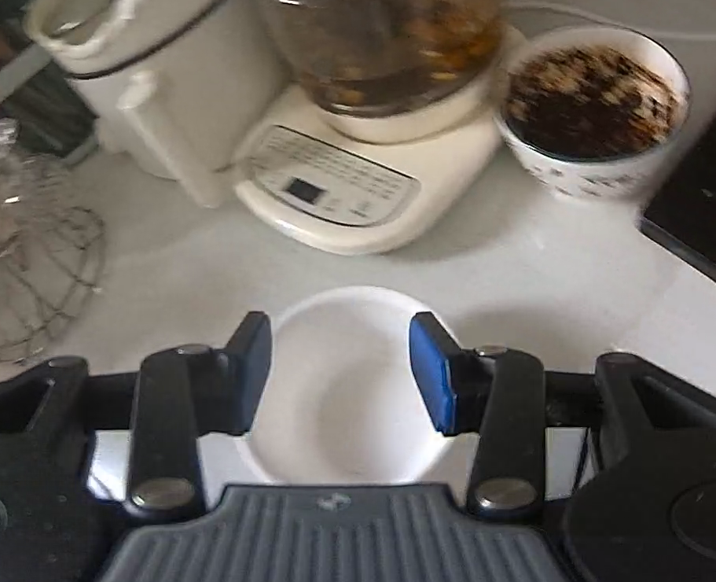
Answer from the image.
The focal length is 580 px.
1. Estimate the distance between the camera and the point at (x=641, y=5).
41.8 cm from the camera.
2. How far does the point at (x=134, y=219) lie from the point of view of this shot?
About 47.4 cm from the camera.
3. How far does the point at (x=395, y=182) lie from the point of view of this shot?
It's roughly 35.8 cm from the lens.
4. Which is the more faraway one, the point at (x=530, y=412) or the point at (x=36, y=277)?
The point at (x=36, y=277), by depth.
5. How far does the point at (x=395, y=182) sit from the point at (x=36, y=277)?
Roughly 33.4 cm.
